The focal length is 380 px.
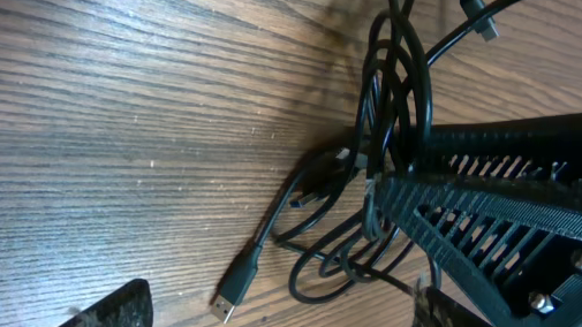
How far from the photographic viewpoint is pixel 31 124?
144mm

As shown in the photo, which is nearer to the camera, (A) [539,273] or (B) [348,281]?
(A) [539,273]

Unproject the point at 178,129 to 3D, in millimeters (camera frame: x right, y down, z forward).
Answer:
(-53, -16, 176)

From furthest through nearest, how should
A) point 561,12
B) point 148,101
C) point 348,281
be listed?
point 561,12, point 348,281, point 148,101

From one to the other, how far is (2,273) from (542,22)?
1.298 feet

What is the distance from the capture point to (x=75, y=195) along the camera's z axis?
0.162m

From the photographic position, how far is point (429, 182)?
0.424 ft

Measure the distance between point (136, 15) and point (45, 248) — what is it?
0.108 metres

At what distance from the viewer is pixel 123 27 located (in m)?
0.150

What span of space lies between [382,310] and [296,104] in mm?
218

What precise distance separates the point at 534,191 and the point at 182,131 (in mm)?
143

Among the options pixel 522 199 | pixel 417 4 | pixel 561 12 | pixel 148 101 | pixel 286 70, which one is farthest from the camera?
pixel 561 12

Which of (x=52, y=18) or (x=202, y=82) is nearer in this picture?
(x=52, y=18)

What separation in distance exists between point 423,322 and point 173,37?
0.470ft

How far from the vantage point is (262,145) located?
20.3 cm

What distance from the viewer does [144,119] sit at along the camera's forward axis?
6.53 inches

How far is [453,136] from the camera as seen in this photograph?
15.5 cm

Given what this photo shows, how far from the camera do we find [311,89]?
0.682 feet

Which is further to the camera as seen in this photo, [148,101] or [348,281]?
[348,281]

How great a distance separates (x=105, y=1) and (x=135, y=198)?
0.085 metres

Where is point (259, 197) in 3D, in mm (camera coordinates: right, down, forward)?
(-18, 19, 215)

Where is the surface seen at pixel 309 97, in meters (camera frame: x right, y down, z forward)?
(0.010, -0.037, 0.209)

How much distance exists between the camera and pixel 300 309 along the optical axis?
0.883 ft
